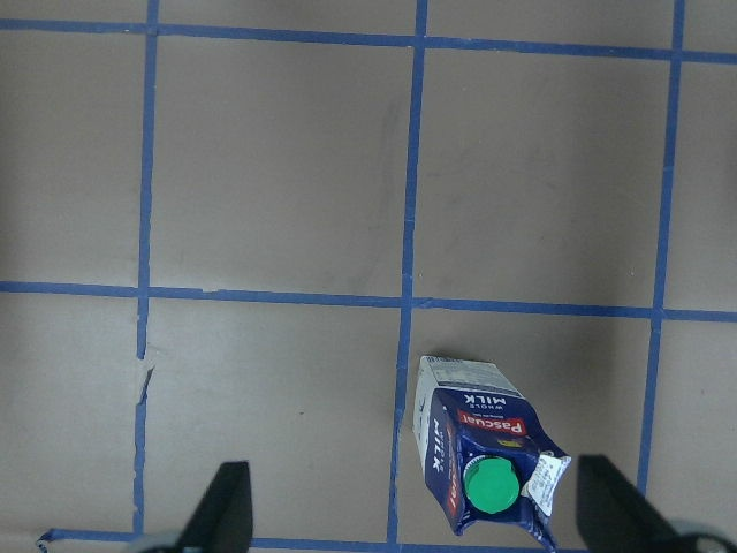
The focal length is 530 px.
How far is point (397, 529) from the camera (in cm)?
51.7
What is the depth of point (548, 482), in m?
0.31
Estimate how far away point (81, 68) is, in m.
0.48
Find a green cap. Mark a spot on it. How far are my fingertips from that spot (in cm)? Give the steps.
Where the fingertips would meet: at (411, 473), depth ≈ 16.0 cm
Green cap: at (489, 478), depth ≈ 31.4 cm
Forward = object depth - fingertip depth = 31.4 - 16.0 = 15.4 cm
Right of the fingertips ≈ 5.7 cm
Down from the fingertips ≈ 6.2 cm
Total distance = sqrt(forward^2 + right^2 + down^2) = sqrt(15.4^2 + 5.7^2 + 6.2^2) = 17.6 cm
